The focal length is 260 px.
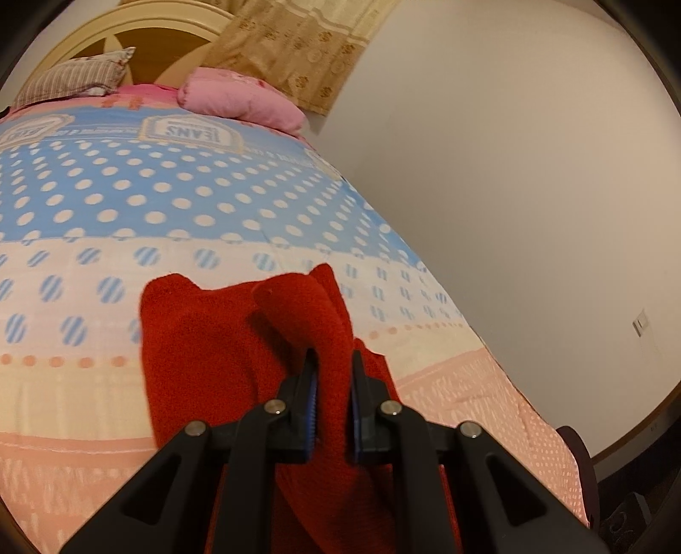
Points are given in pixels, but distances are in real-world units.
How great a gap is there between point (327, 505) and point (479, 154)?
1563 millimetres

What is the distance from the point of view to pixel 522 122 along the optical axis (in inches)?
34.51

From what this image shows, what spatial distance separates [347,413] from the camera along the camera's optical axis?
0.086 m

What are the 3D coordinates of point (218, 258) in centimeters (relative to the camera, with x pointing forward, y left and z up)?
(28.1, 13.2, 3.9)

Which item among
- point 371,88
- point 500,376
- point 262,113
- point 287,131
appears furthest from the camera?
point 371,88

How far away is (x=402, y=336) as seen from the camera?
0.353m

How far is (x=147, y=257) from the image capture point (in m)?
0.226

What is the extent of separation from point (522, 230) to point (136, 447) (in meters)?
1.450

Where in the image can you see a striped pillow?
[72, 79]

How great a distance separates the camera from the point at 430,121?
1311 mm

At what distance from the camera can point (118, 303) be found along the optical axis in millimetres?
179

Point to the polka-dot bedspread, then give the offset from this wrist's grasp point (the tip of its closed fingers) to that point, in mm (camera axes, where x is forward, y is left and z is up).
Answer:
(127, 204), offset (133, 282, 155)

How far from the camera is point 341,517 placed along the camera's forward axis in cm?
7.5

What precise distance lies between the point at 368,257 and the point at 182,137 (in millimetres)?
540

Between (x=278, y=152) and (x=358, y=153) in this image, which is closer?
(x=278, y=152)

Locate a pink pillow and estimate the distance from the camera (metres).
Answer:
(238, 98), 0.744 metres

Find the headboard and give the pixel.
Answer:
(127, 31)

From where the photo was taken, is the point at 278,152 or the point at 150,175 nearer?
the point at 150,175

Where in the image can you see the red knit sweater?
[221, 362]

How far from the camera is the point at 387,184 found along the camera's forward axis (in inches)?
65.03

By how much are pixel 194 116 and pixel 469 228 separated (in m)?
1.364

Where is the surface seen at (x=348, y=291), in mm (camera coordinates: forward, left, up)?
(363, -22, 1)
